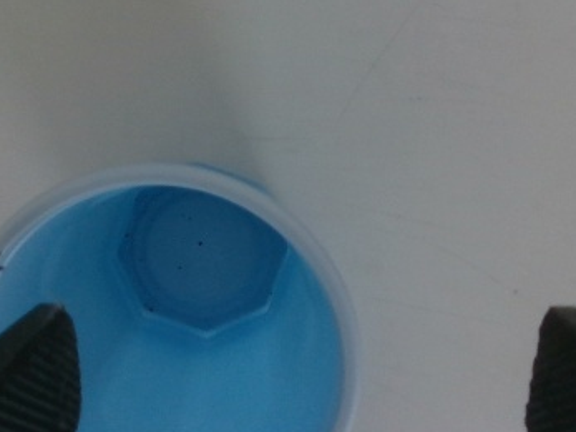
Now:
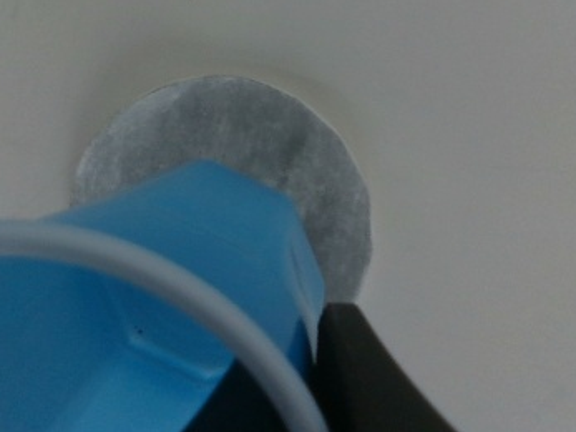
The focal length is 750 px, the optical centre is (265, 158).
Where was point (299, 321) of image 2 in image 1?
on the gripper
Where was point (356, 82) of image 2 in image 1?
out of view
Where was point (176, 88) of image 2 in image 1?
out of view
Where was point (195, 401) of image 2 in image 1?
on the gripper
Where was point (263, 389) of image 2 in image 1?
on the gripper
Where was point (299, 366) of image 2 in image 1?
on the gripper
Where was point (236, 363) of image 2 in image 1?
on the gripper
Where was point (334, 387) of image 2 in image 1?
on the gripper
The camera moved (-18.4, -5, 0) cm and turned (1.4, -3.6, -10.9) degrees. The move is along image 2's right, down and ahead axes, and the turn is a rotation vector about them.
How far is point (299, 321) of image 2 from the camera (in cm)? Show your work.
In image 1: it moves with the camera, so can't triangulate
Depth by eye ~ 11.0 cm
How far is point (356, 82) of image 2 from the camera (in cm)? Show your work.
In image 1: out of view, so can't triangulate
Depth by eye ~ 20.4 cm
